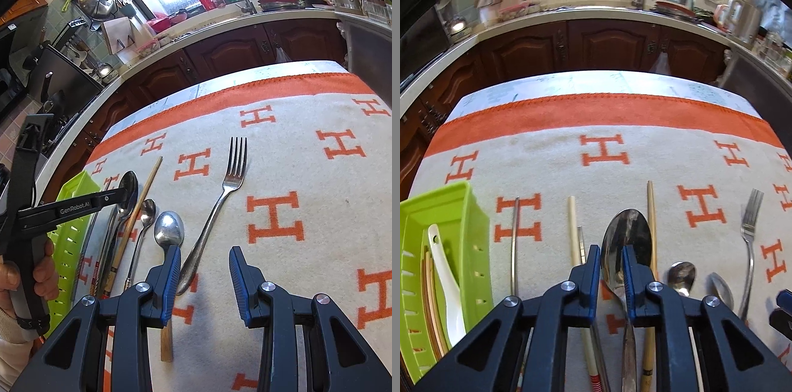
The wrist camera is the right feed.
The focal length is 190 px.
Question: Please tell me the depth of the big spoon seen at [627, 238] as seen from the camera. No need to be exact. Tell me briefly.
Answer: It's about 12cm away.

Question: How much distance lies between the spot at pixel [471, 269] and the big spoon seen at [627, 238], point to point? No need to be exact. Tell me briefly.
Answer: Somewhere around 11cm.

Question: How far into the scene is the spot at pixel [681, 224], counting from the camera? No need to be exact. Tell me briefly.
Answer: 15cm, roughly.

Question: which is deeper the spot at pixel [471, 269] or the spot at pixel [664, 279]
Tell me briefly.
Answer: The spot at pixel [664, 279] is more distant.

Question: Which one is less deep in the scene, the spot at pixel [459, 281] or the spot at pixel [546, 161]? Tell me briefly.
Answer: I'd say the spot at pixel [459, 281].

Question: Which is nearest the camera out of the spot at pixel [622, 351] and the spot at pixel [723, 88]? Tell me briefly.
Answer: The closer one is the spot at pixel [622, 351].

